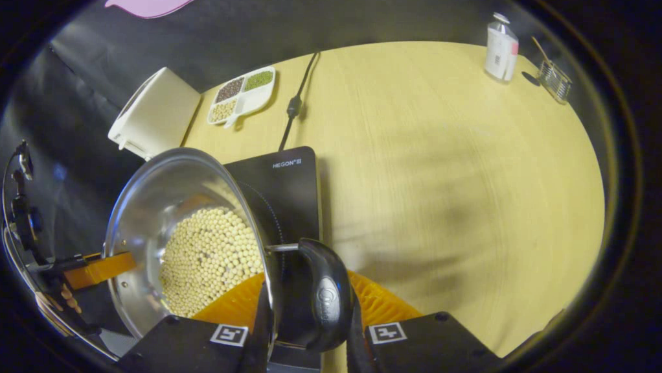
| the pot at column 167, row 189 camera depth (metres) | 0.20 |
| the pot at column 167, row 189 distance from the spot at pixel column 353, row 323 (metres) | 0.25 |
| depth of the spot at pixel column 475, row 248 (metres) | 0.15 |
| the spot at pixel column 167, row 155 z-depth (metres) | 0.17 |
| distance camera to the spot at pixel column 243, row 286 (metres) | 0.11 |
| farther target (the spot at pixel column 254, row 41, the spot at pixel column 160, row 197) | spot at pixel column 254, row 41 |
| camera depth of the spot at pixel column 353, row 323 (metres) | 0.08 |
